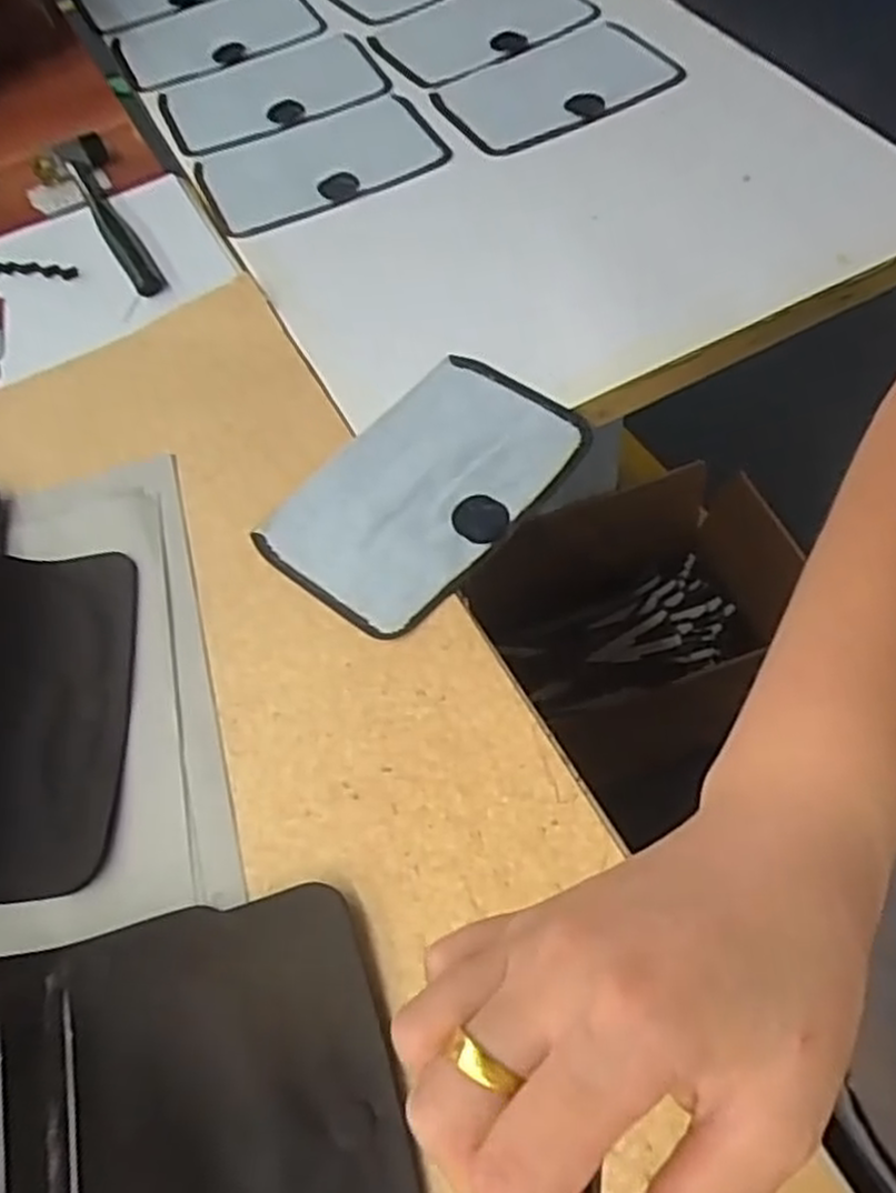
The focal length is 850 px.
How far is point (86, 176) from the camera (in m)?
0.761
